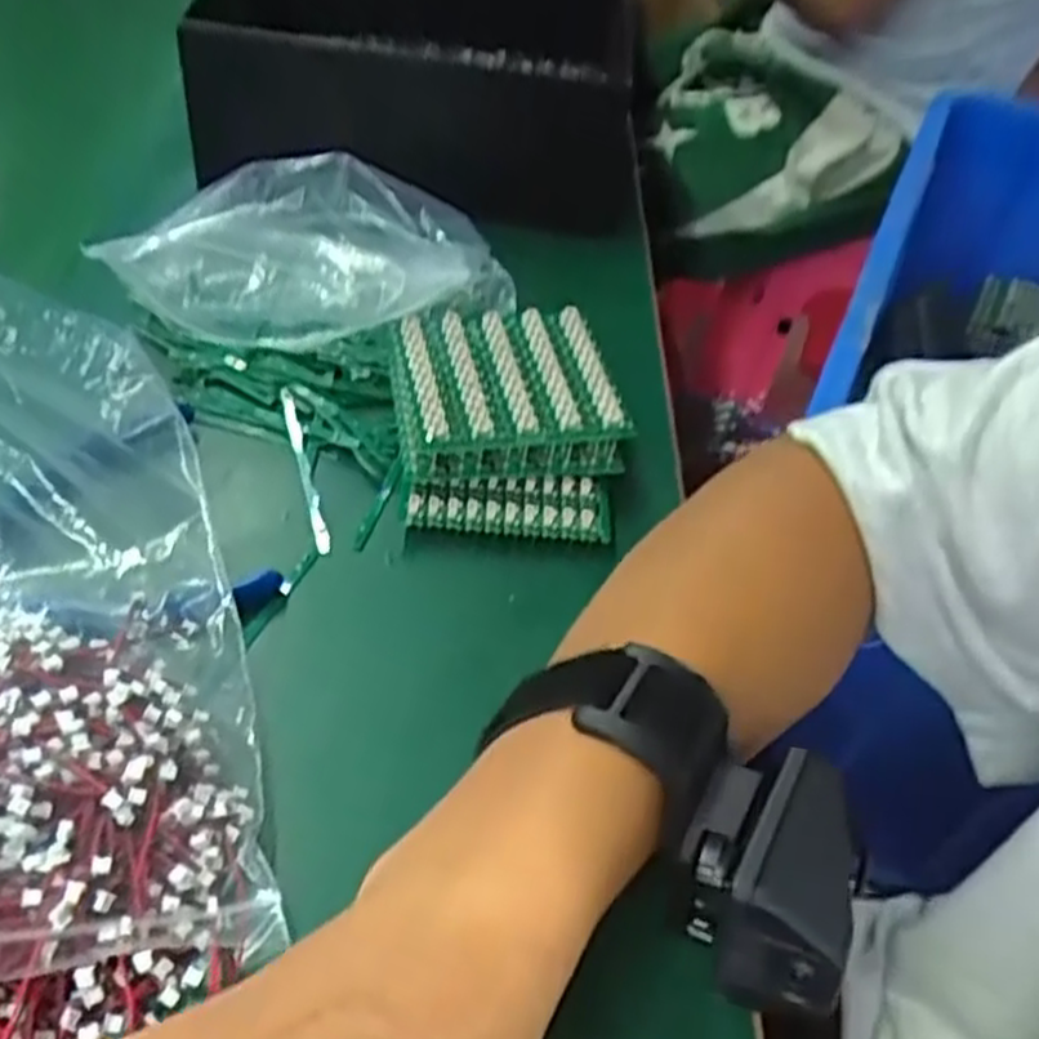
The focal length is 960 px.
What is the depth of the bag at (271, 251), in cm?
44.4
